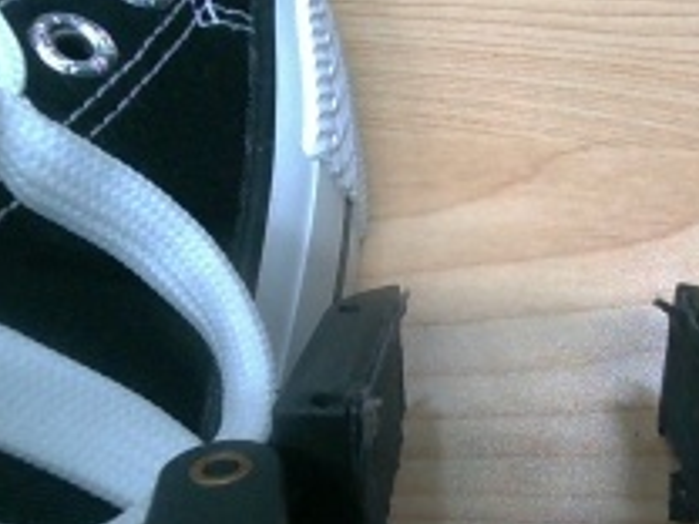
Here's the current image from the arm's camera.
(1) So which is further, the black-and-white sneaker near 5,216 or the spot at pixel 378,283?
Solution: The spot at pixel 378,283
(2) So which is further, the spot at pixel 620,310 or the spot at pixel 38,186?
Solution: The spot at pixel 620,310
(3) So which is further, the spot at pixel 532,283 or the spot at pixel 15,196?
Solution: The spot at pixel 532,283
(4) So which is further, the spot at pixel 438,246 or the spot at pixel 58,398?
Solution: The spot at pixel 438,246
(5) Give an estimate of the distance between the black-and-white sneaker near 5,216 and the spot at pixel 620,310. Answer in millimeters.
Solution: 89 mm
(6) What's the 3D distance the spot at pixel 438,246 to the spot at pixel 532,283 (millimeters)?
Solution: 18 mm
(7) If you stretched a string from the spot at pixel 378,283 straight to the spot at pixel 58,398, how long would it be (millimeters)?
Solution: 61 mm
